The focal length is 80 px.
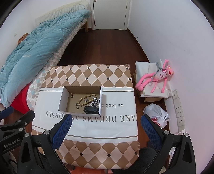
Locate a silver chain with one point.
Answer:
(94,103)

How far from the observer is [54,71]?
1.572 ft

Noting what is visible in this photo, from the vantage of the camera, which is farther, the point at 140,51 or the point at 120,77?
the point at 140,51

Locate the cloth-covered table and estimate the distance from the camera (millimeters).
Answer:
(113, 127), 334 millimeters

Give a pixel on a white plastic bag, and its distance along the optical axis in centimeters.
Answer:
(156,115), 63.3 centimeters

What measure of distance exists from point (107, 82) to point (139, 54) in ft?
3.823

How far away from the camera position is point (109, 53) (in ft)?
4.075

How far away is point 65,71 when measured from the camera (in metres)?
0.477

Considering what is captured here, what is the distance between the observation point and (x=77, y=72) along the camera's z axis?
1.547 feet

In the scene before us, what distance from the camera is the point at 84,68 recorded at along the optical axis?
48.4cm

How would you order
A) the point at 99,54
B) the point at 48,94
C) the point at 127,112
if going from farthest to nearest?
1. the point at 99,54
2. the point at 48,94
3. the point at 127,112

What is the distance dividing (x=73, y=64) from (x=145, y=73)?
0.981 metres

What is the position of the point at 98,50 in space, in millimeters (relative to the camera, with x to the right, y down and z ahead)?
(-129, -680, 1274)

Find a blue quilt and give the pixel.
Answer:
[33, 56]

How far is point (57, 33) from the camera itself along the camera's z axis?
0.523 m

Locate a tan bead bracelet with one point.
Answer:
(85, 99)

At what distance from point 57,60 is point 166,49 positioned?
3.541 feet

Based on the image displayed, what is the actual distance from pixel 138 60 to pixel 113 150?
1.254 metres

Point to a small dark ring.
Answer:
(72,96)

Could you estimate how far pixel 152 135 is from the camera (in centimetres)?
7.3

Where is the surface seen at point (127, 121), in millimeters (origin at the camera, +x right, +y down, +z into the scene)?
(96, 140, 344)

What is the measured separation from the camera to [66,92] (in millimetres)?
369

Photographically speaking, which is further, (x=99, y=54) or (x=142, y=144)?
(x=99, y=54)
